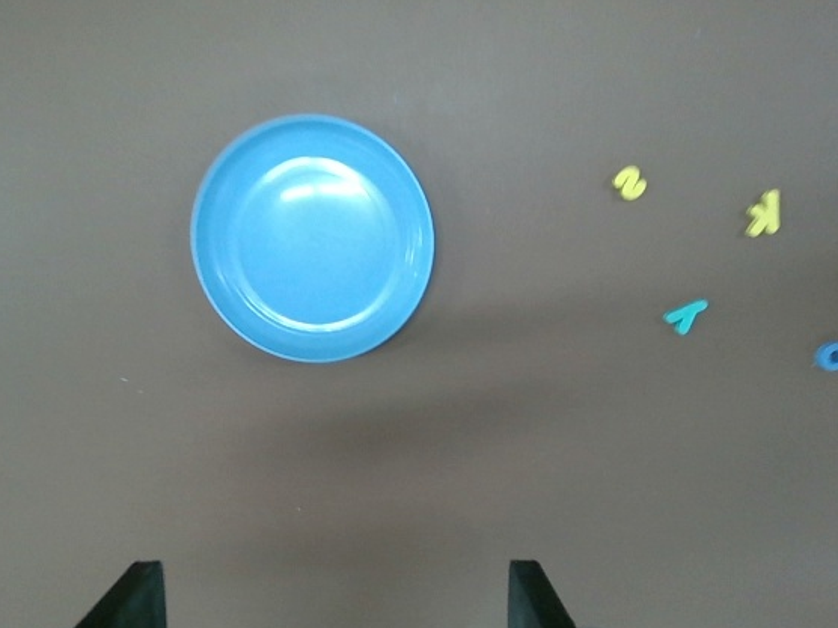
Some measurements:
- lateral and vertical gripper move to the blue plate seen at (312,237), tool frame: 4.3 centimeters left, 13.0 centimeters up.
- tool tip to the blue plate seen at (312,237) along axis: 33.8 centimeters.
